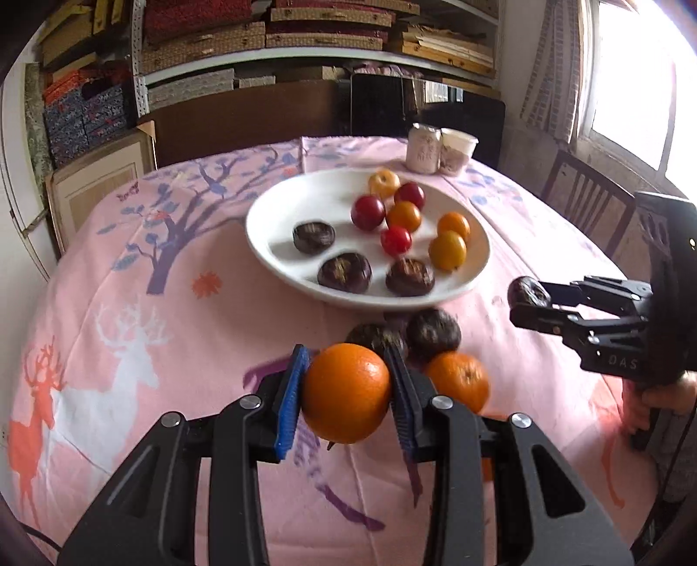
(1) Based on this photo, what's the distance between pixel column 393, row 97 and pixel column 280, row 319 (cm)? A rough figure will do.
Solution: roughly 119 cm
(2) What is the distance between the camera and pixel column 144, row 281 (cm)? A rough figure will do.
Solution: roughly 23 cm
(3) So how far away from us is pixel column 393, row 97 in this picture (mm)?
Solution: roughly 969 mm
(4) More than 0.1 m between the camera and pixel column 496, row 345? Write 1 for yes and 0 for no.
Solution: 1
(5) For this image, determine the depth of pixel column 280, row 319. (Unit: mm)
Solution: roughly 211 mm
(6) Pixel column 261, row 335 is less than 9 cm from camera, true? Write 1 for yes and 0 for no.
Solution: 0
